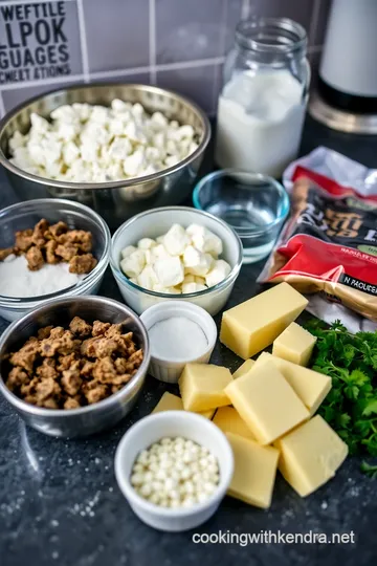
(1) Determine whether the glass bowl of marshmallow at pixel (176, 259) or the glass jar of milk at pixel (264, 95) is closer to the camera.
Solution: the glass bowl of marshmallow
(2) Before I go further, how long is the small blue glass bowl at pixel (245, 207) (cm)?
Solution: 9.4 centimetres
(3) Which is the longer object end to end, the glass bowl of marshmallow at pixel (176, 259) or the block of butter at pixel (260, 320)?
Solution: the glass bowl of marshmallow
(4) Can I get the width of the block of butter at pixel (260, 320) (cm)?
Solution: 4.0 centimetres
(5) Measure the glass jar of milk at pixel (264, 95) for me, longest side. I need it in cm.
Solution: 15.3 centimetres
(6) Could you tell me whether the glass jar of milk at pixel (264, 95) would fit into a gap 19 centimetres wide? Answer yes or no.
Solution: yes
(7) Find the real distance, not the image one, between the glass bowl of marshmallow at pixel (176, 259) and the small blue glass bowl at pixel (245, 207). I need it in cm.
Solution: 17.0 centimetres
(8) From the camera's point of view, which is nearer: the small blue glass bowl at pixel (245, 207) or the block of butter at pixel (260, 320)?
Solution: the block of butter
